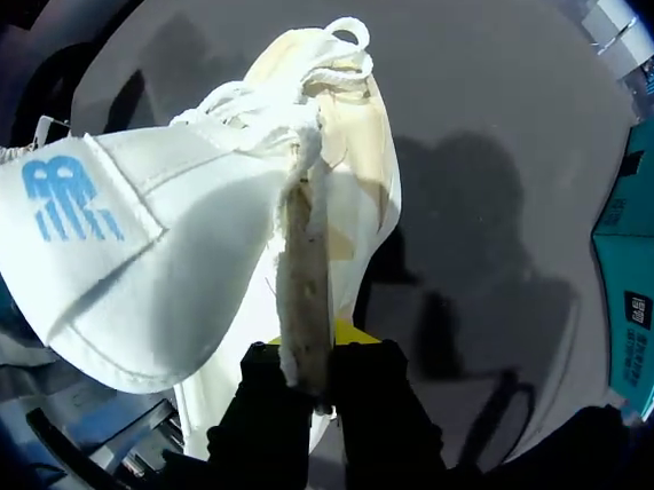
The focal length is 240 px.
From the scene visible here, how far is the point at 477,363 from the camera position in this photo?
0.613ft

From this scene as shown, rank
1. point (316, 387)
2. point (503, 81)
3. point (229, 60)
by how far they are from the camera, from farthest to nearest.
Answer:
point (229, 60) > point (503, 81) > point (316, 387)

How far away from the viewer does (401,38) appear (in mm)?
175

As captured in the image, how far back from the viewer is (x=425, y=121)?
18.2 centimetres

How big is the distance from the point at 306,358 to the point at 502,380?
0.825 feet

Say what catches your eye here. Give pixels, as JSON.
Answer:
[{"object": "white tongue", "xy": [79, 231]}]

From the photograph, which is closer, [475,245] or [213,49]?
[475,245]

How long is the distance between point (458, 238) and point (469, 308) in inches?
2.55

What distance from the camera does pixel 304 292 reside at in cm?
7.7

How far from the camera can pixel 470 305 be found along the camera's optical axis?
0.611ft

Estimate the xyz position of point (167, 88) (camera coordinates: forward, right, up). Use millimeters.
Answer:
(229, -221, 212)

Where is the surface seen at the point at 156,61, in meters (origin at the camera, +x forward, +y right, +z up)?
(0.233, -0.280, 0.295)

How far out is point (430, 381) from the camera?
19.7 centimetres

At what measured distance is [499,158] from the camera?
171 millimetres

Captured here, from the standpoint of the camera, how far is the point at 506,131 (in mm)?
166

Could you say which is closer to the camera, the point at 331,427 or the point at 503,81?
the point at 503,81

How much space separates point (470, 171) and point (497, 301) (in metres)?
0.12

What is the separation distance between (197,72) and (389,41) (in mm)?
236
